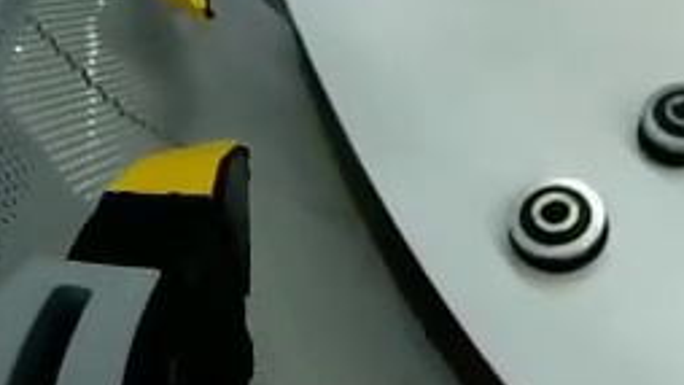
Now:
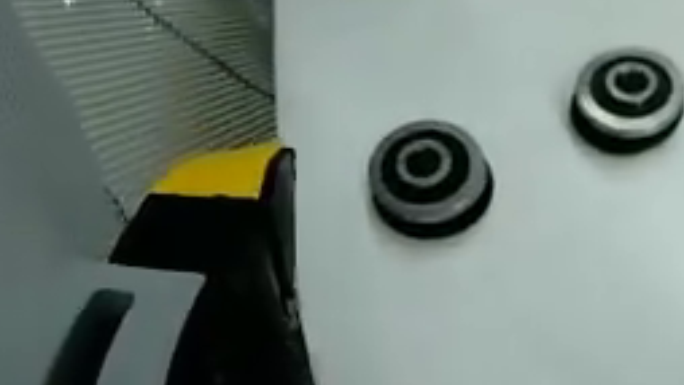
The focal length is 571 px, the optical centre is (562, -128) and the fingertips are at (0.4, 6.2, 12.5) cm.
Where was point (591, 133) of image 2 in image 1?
[660, 154]
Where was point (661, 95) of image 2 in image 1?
out of view
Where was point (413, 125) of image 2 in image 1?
[536, 184]
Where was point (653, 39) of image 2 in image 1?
[678, 73]
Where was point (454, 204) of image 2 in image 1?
[583, 242]
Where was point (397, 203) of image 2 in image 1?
[538, 247]
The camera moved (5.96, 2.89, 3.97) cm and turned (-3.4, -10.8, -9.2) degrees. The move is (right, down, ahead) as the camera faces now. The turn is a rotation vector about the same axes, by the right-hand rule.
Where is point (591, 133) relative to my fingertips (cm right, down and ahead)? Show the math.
Same point in image 1: (660, 154)
Lens distortion: large, but it has little effect on this depth
With the camera's turn undone = (660, 154) rotated by (3.4, 10.8, 9.2) degrees = (725, 145)
Disparity in x = 725 - 591 = 134 px
Pixels from centre = 725 - 562 = 163 px
Depth = (focal length × move right - pixels from centre × move ahead) / disparity = (571 × 5.96 - 163 × 3.97) / 134 = (3403.16 - 647.11) / 134 = 2756.05 / 134 = 20.6 cm
Right of the camera ≈ 1.1 cm
Down from the camera ≈ 10.1 cm
Offset = (right, down, depth) - fingertips = (1.1, 10.1, 20.6) - (0.4, 6.2, 12.5) = (0.7, 3.9, 8.1) cm
Is that point where the fingertips would close? no
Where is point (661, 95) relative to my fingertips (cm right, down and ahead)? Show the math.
Same point in image 1: out of view, so can't triangulate
Depth ≈ 19.8 cm
Right of the camera ≈ 3.7 cm
Down from the camera ≈ 8.3 cm
Offset = (right, down, depth) - fingertips = (3.7, 8.3, 19.8) - (0.4, 6.2, 12.5) = (3.3, 2.1, 7.3) cm
Is that point where the fingertips would close? no
